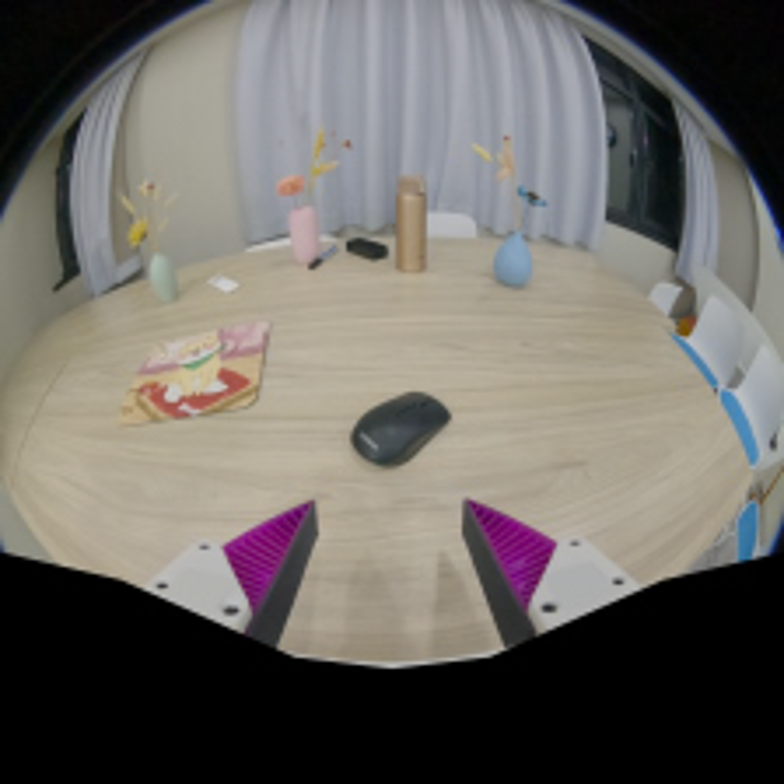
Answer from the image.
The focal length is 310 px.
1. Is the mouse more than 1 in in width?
Yes
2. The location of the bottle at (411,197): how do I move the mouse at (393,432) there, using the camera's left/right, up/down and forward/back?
1.4 in to the right, then 16.5 in up, then 9.0 in forward
